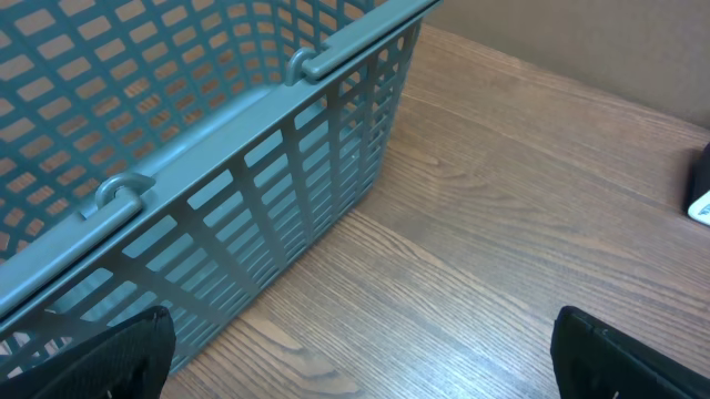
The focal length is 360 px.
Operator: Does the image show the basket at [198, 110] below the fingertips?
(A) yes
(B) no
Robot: (B)
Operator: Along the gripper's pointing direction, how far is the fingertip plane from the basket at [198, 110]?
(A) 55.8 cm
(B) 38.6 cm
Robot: (B)
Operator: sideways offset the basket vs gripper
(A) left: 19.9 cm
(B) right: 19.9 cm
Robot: (A)
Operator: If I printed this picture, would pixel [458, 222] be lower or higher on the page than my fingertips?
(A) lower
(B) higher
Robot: (B)
